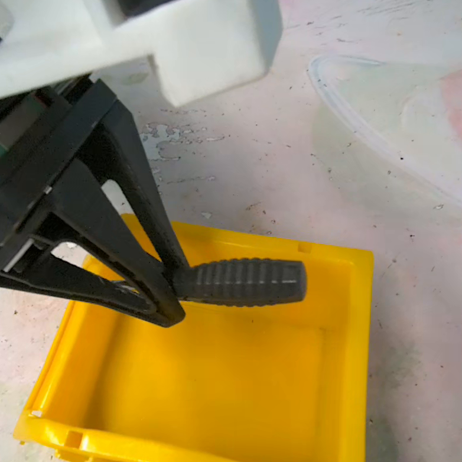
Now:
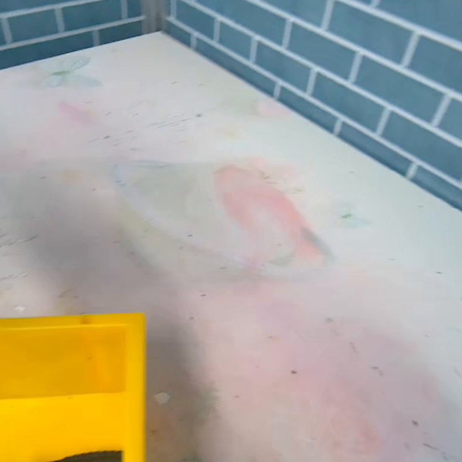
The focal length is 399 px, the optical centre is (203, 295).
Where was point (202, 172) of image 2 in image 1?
[426, 77]
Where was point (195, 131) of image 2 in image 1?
[422, 20]
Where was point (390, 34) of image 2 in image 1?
out of view
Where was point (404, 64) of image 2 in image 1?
out of view
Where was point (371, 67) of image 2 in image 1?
out of view
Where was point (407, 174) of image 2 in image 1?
out of view
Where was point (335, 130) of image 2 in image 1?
out of view
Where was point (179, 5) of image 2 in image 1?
out of view
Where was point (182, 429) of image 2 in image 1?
[372, 386]
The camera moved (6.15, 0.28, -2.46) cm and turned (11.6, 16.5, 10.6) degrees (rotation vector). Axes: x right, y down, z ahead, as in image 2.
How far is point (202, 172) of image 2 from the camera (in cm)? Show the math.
Same point in image 1: (426, 77)
Lens distortion: small, but non-square pixels can throw off triangulation
Depth: about 48.4 cm
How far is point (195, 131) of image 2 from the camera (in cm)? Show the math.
Same point in image 1: (422, 20)
Lens distortion: small, but non-square pixels can throw off triangulation
Depth: about 54.0 cm
